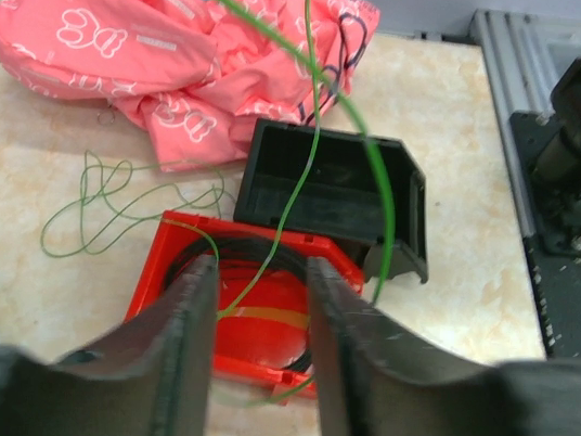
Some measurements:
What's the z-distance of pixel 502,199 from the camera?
approximately 53.1 centimetres
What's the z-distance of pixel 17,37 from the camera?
approximately 43.0 centimetres
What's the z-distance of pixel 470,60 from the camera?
approximately 65.8 centimetres
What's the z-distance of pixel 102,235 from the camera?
approximately 45.7 centimetres
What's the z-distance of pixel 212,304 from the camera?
approximately 13.3 centimetres
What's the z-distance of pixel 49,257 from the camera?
approximately 43.9 centimetres
